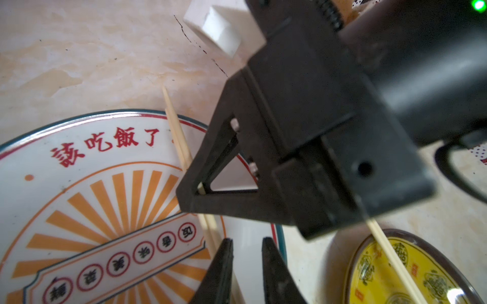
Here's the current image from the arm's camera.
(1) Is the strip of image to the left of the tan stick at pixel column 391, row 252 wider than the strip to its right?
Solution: Yes
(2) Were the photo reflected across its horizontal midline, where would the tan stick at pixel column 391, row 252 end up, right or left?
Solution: Right
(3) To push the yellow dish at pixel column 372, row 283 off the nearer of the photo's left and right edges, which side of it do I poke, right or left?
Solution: Left
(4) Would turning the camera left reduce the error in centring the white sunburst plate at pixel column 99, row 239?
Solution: Yes
